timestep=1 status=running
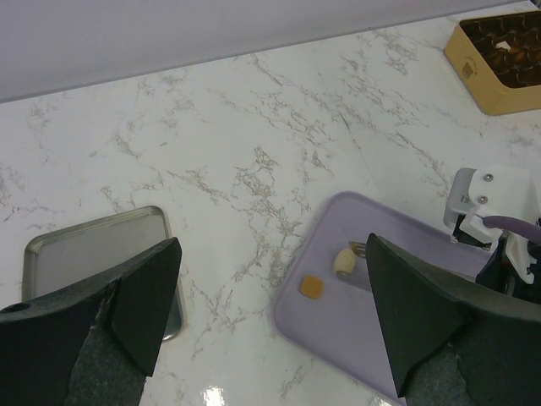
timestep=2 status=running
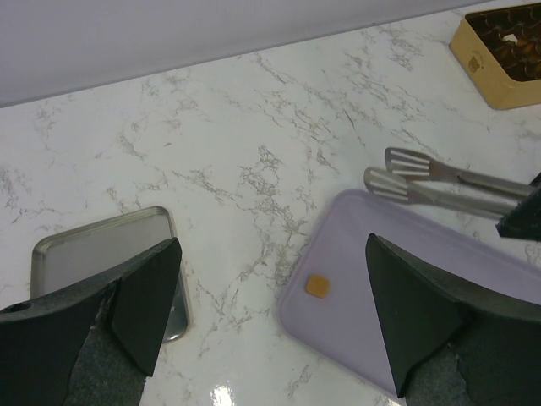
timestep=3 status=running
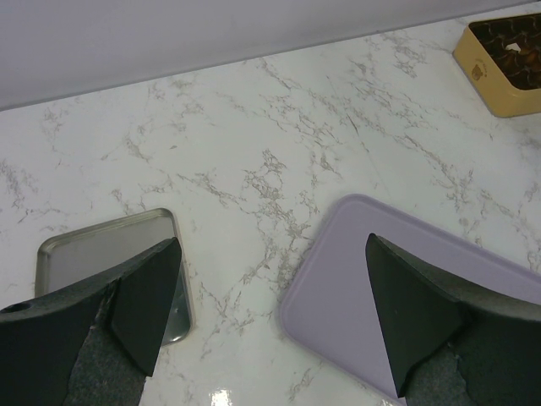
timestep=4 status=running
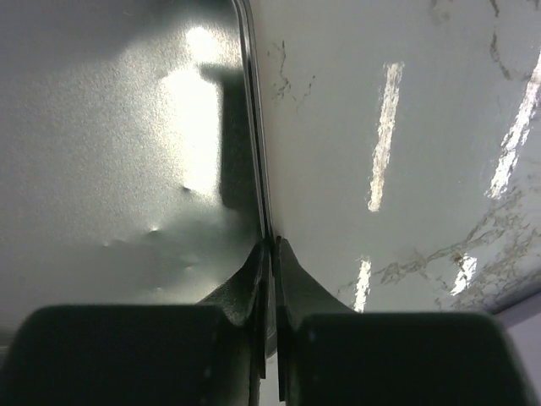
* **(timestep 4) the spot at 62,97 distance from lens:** 0.117 metres
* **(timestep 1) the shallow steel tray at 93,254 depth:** 0.439 metres
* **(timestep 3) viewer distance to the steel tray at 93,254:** 0.450 metres
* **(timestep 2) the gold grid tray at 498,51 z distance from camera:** 0.545 metres
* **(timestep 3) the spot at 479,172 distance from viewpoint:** 0.499 metres
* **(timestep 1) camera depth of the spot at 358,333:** 0.391 metres
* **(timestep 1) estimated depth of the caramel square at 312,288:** 0.407 metres
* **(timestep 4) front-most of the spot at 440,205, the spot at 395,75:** the spot at 395,75
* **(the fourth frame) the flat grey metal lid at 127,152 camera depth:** 0.129 metres
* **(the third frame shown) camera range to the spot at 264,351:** 0.387 metres
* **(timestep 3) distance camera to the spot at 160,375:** 0.378 metres
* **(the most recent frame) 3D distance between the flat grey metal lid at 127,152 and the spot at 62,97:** 0.028 metres
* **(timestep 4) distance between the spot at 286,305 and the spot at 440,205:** 0.097 metres
